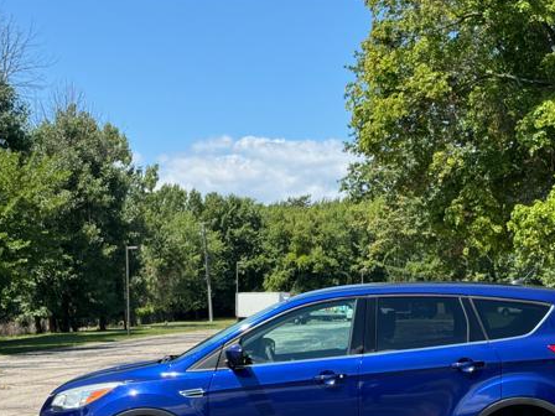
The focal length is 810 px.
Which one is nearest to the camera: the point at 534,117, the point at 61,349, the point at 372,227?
the point at 534,117

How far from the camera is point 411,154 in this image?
26720mm

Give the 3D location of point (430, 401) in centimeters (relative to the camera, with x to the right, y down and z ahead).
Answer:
(115, 146, 601)

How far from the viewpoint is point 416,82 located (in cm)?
2410

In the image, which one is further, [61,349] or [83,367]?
[61,349]

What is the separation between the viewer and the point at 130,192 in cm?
6744

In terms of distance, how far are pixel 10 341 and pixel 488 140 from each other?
35.6 m

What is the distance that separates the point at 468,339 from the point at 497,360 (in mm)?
272

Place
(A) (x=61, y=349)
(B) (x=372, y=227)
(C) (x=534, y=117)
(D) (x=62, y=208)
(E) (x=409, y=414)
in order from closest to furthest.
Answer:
(E) (x=409, y=414) → (C) (x=534, y=117) → (A) (x=61, y=349) → (B) (x=372, y=227) → (D) (x=62, y=208)

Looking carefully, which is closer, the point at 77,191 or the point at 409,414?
the point at 409,414

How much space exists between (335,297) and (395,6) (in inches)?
888

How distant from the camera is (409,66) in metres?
25.0

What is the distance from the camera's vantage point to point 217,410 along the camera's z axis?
618 cm

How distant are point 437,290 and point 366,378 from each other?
3.10 ft

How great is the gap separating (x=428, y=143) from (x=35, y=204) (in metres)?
22.9

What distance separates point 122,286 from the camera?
68278 millimetres

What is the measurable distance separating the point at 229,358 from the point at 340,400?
90cm

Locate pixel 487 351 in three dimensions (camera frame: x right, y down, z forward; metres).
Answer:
(1.61, 1.10, 6.10)

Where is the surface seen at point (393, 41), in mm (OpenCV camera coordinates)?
(3837, -5512, 26750)

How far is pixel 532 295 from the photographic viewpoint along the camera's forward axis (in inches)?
251

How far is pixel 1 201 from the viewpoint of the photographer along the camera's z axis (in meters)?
38.5

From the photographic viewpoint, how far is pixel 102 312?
206ft

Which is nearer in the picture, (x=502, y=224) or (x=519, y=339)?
(x=519, y=339)
